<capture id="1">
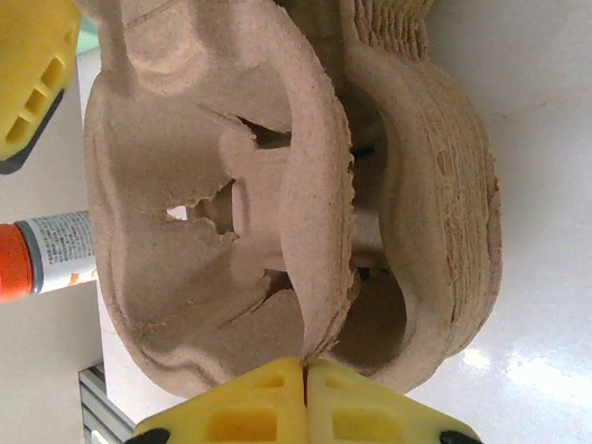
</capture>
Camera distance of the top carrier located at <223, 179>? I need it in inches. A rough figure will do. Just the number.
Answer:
7
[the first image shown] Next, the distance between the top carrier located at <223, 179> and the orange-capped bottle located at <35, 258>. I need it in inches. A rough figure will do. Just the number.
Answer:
8
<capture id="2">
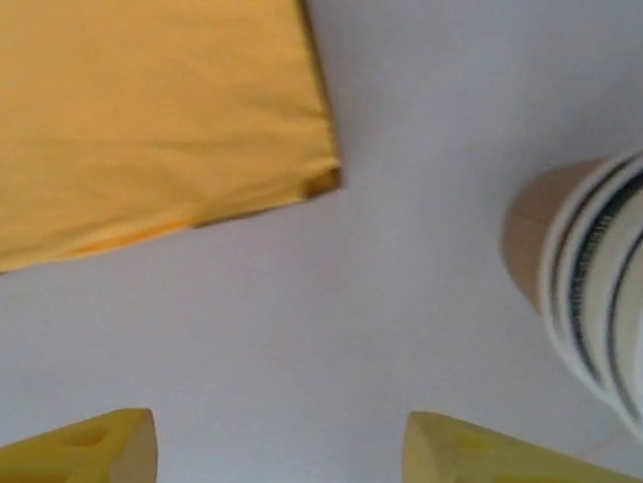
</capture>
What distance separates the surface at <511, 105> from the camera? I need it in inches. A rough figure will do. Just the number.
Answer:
10
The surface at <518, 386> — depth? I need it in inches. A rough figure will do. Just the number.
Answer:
11
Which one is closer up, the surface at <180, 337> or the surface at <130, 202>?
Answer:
surface at <130, 202>
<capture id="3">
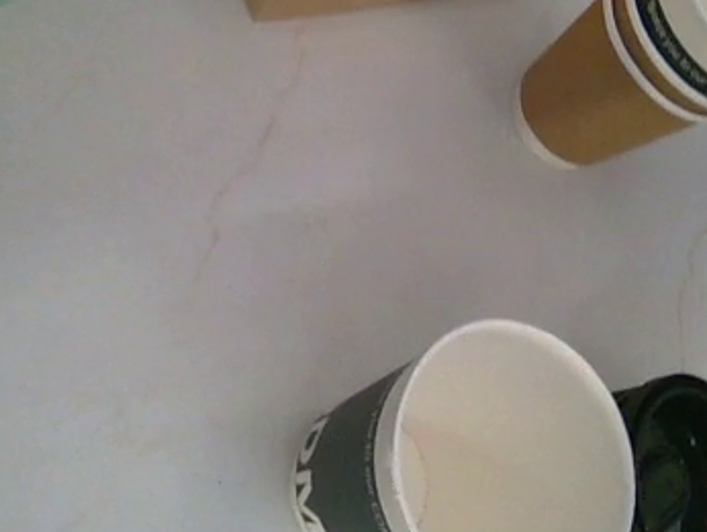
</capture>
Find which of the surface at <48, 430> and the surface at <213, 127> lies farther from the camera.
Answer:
surface at <213, 127>
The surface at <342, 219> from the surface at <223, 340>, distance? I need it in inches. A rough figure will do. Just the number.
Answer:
3
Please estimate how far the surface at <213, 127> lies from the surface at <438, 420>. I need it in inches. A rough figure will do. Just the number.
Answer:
6
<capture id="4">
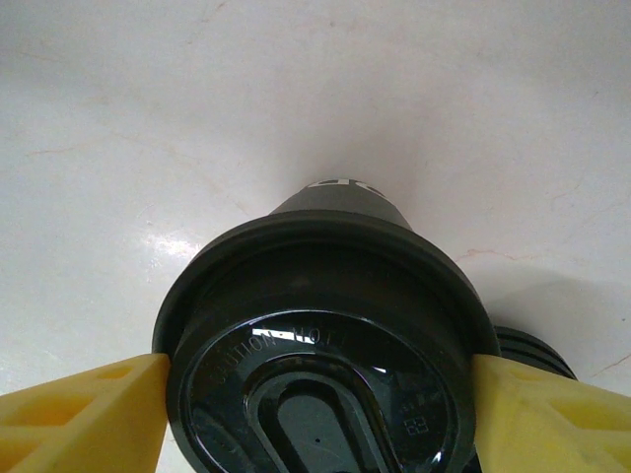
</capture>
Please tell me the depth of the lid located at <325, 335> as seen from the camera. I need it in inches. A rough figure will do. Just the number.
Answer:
3
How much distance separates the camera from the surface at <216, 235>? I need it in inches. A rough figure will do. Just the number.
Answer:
8
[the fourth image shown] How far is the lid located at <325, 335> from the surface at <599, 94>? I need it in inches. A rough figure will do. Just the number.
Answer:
7
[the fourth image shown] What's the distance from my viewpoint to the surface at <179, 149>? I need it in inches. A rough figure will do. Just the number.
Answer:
8
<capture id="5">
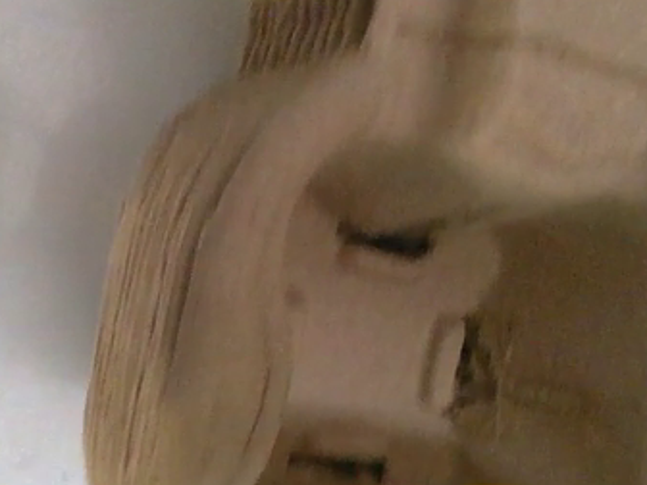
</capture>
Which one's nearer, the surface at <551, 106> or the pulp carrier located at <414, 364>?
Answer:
surface at <551, 106>
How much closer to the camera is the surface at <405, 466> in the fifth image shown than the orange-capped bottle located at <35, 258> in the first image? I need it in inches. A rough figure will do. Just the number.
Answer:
5
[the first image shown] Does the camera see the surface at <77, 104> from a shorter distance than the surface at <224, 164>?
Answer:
no
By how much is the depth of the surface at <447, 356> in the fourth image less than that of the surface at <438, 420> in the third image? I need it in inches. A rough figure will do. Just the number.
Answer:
10
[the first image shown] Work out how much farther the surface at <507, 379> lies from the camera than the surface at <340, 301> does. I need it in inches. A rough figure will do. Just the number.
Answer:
3
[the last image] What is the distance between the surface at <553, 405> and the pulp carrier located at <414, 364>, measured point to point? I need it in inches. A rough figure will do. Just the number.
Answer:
1
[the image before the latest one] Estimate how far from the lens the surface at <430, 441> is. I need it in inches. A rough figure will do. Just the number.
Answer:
3
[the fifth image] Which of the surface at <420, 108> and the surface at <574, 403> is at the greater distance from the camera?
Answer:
surface at <574, 403>
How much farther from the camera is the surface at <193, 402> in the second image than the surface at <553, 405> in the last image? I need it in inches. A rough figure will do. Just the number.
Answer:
5
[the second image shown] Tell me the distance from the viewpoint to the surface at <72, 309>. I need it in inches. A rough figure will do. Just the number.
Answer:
11
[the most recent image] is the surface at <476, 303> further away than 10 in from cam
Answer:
no
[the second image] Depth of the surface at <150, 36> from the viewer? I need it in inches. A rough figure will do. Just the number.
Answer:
9
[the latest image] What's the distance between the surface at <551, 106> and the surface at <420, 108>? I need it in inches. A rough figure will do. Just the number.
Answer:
1
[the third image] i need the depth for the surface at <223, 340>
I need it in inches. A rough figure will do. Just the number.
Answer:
13
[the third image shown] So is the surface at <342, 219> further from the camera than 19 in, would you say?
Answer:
no
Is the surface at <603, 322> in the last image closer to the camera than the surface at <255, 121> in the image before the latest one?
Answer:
yes
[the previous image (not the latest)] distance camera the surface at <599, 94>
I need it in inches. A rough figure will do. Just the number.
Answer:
6
